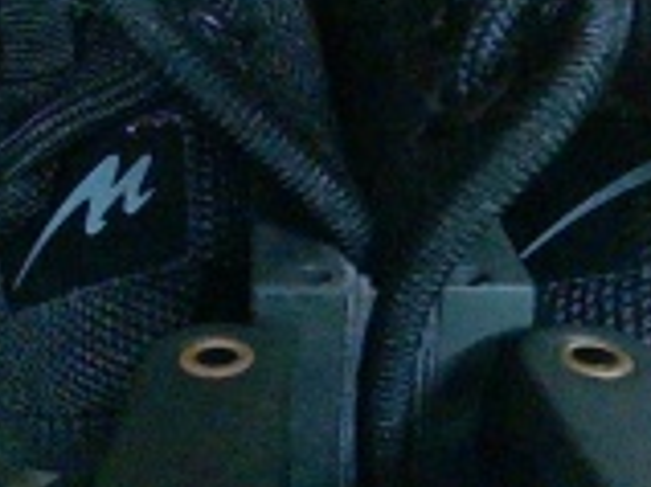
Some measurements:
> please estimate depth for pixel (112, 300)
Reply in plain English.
Pixel (112, 300) is at a depth of 9.4cm.
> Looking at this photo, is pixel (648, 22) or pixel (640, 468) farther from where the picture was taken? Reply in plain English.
Seen from the camera, of pixel (648, 22) and pixel (640, 468) the further one is pixel (648, 22).
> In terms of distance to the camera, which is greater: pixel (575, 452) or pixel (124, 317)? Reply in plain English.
Depth comparison of pixel (575, 452) and pixel (124, 317): the farther is pixel (124, 317).
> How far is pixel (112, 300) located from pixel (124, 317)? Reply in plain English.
Taking depth into account, pixel (112, 300) and pixel (124, 317) are 0.2cm apart.
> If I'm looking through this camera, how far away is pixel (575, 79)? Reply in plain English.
Pixel (575, 79) has a depth from the camera of 8.0cm.
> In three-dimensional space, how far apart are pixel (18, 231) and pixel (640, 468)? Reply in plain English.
The distance from pixel (18, 231) to pixel (640, 468) is 6.7cm.
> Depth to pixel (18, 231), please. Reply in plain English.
The estimated depth of pixel (18, 231) from the camera is 9.6cm.
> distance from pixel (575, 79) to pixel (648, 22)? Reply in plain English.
Measured in 3D, the distance from pixel (575, 79) to pixel (648, 22) is 1.2cm.
